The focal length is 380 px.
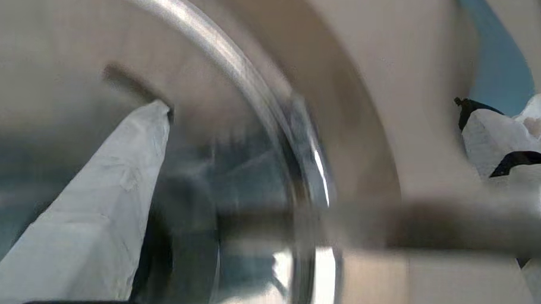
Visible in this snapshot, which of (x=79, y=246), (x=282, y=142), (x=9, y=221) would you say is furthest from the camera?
(x=282, y=142)

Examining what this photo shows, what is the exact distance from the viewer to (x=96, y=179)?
0.089m

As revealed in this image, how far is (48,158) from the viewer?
131 millimetres

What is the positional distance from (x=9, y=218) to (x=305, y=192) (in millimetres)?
106

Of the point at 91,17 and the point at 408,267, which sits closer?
the point at 91,17

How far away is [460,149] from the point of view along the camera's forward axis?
0.634 feet

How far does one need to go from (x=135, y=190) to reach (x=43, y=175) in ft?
0.181

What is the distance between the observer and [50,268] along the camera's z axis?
68 millimetres

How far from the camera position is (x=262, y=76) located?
0.523ft

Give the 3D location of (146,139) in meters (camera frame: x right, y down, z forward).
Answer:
(-0.033, -0.004, 0.104)

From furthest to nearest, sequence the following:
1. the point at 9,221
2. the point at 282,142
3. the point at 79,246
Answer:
1. the point at 282,142
2. the point at 9,221
3. the point at 79,246

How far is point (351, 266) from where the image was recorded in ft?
0.565

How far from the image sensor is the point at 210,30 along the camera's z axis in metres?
0.152

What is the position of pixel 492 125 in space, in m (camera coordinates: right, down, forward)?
(0.061, -0.007, 0.102)

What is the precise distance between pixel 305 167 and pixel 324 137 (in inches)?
0.65

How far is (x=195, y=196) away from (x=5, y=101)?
0.237 feet

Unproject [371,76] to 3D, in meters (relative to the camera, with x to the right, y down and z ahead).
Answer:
(0.049, -0.036, 0.179)

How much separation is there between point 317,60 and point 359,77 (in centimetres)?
2.3

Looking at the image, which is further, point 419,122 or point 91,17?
point 419,122

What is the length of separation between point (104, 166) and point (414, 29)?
0.163 metres

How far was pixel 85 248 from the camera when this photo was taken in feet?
0.237

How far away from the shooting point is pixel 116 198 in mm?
84

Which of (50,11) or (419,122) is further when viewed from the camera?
(419,122)
